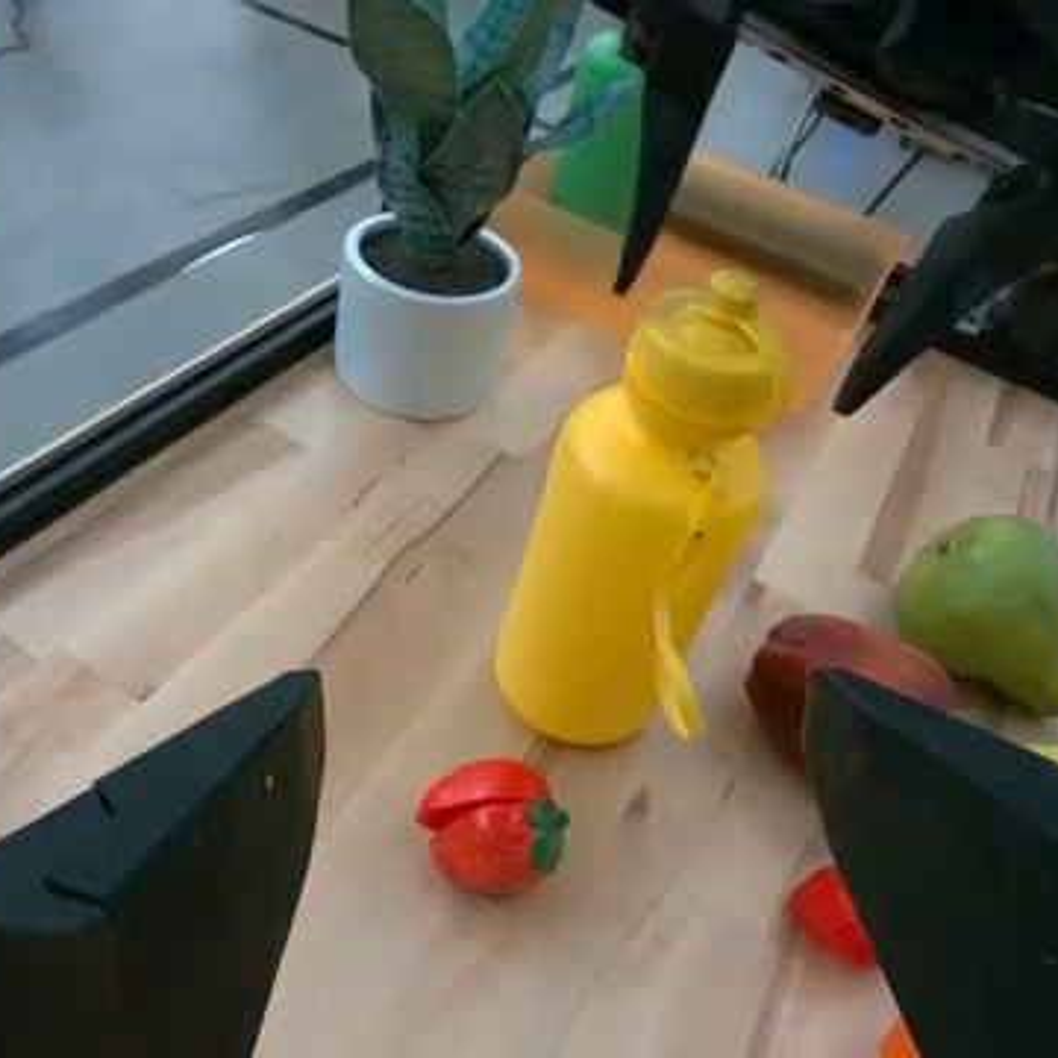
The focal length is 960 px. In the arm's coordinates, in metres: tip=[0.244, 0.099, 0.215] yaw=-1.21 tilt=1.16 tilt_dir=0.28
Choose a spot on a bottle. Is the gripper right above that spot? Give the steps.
Bottle: at (565, 706)
Going straight down, the gripper lands: below the image
Gap right in the image ~ 0.056 m
Gap up in the image ~ 0.155 m
Image right, in the arm's axes = (cos(yaw), sin(yaw)) = (cos(-1.21), sin(-1.21)) = (0.353, -0.936)
Image up, in the arm's axes = (-sin(yaw), cos(yaw)) = (0.936, 0.353)
Move = gap right * image right + gap up * image up = 0.056 * (0.353, -0.936) + 0.155 * (0.936, 0.353) = (0.165, 0.002) m
Goal = tip + move = (0.244, 0.099) + (0.165, 0.002) = (0.409, 0.101) m
Distance to move = sqrt(0.165**2 + 0.002**2) = 0.165 m
Lined up (within 0.02 m)? 0.165 >= 0.02, so no
